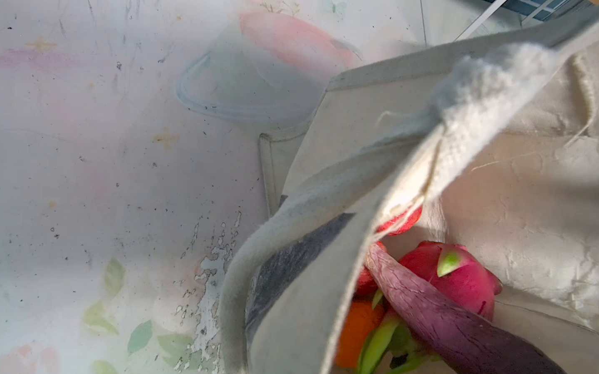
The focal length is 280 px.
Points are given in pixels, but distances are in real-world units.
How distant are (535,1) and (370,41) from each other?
513 millimetres

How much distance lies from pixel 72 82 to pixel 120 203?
122mm

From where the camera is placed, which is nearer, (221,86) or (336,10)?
(221,86)

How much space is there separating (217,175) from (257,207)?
0.177 ft

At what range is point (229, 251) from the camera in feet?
0.918

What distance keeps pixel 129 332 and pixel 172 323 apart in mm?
34

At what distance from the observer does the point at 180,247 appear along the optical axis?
26.2 centimetres

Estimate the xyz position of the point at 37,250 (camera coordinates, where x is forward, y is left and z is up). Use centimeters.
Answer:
(21.8, 21.9, -4.9)

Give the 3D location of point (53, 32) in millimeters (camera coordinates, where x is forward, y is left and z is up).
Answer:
(279, 242, 141)

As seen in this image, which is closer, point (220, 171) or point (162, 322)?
point (162, 322)

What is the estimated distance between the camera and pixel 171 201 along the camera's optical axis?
0.894 feet

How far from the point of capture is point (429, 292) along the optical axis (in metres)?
0.193

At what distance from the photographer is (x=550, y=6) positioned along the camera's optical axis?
28.56 inches

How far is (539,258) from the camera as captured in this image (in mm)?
238

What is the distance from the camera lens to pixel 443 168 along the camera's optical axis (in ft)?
0.225

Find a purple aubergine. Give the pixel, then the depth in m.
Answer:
(471, 335), 0.156 m

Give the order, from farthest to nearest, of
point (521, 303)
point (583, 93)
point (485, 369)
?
point (521, 303), point (583, 93), point (485, 369)

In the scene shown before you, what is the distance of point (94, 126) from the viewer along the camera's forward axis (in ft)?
0.875

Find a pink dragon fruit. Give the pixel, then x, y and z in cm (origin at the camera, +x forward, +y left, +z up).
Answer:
(463,279), at (22.3, -13.0, -7.0)
